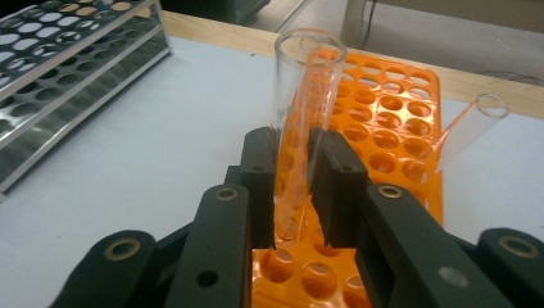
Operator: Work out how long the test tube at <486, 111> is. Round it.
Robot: 4 cm
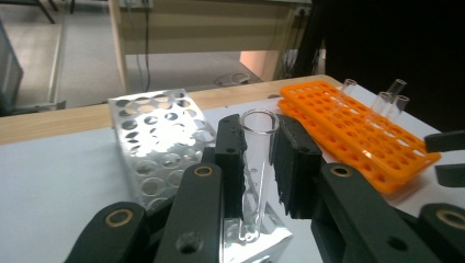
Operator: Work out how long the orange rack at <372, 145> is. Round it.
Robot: 24 cm
